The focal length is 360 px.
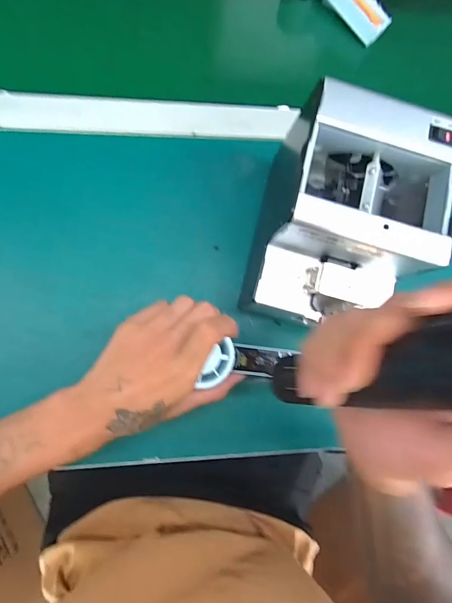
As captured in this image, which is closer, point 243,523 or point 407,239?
point 407,239

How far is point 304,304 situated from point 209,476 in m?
0.356

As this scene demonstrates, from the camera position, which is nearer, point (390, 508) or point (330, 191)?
point (390, 508)

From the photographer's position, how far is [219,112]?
1.264 feet

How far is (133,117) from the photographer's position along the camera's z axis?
0.393 m

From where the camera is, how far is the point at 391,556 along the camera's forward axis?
0.982 ft

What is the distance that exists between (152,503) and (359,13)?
67.8 centimetres

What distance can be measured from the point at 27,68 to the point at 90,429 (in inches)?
22.24

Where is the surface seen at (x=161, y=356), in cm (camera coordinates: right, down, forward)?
(-5.1, 4.1, 28.1)

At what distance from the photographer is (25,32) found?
51.6 centimetres

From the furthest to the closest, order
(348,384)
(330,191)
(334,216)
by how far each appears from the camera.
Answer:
(330,191) → (334,216) → (348,384)

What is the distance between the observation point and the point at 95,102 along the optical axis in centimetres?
38.5

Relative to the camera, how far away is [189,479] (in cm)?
55.0

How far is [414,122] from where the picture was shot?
27.6cm

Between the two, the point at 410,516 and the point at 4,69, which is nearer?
the point at 410,516

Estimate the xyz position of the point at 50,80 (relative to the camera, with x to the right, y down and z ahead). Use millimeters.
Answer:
(-294, -370, 550)

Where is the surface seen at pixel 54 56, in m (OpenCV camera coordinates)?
(-0.289, -0.412, 0.549)

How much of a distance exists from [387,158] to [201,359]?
219mm

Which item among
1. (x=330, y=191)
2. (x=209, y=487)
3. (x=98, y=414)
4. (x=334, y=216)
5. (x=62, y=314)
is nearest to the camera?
(x=334, y=216)

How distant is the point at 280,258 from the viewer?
32.0cm

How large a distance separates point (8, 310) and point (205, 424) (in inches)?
30.79

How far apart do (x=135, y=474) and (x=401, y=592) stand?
0.352m

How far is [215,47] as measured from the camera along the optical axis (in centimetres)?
66.7
